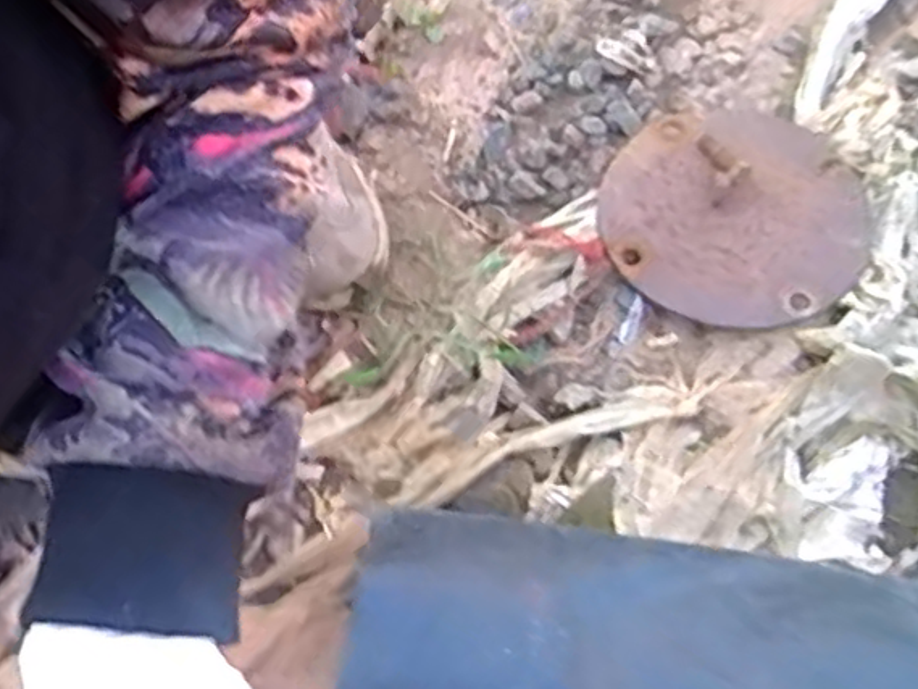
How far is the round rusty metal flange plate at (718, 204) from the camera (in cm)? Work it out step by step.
Edges: (596, 218), (871, 218)
Actual size ≈ 15.7 cm
Size in pixels = 871 - 596 = 275 px
Focal length ≈ 920 px
Depth = focal length · actual size / size in pixels = 920 · 15.7 / 275 = 52.5 cm
